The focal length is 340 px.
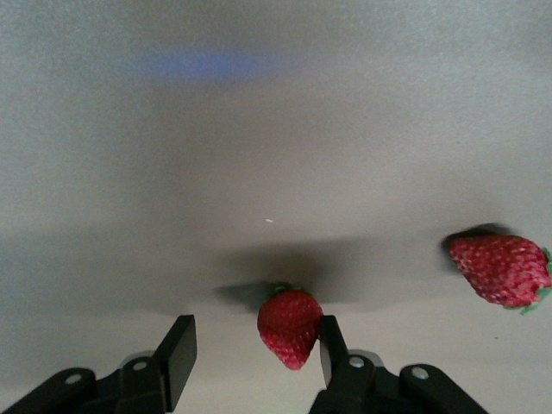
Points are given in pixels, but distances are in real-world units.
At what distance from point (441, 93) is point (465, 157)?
28 mm

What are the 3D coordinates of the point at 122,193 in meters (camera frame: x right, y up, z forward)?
(-0.064, 0.006, 0.137)

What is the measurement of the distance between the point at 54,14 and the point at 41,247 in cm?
10.3

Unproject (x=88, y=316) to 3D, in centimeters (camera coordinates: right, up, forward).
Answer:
(-10.5, -6.0, 18.2)

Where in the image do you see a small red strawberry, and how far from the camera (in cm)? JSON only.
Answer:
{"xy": [290, 327], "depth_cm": 14.6}

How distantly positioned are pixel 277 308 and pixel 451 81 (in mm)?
113

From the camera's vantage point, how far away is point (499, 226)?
5.64 inches

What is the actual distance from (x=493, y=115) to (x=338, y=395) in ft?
0.345

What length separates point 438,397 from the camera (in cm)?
9.3

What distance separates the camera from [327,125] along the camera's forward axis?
0.390ft

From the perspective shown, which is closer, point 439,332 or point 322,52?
point 322,52

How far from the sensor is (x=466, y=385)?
8.46 inches

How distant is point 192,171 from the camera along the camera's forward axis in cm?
13.0

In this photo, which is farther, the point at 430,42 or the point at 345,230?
the point at 345,230

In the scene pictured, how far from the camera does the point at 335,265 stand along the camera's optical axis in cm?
15.7

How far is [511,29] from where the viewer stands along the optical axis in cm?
10.1

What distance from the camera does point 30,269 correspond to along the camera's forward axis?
16.2 centimetres

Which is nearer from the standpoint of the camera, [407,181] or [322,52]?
[322,52]
